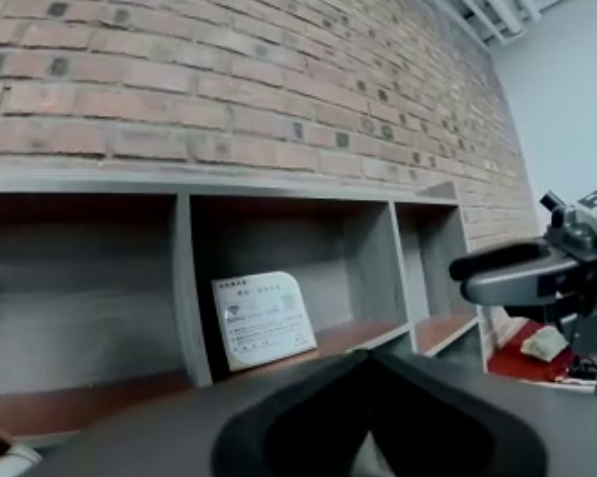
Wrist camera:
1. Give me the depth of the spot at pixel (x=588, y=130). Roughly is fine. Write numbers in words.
one thousand eighty-seven millimetres
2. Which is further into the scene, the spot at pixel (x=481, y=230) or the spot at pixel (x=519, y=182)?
the spot at pixel (x=519, y=182)
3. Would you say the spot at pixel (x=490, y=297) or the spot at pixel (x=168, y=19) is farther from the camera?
the spot at pixel (x=168, y=19)
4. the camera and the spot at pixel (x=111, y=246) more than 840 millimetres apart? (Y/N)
N
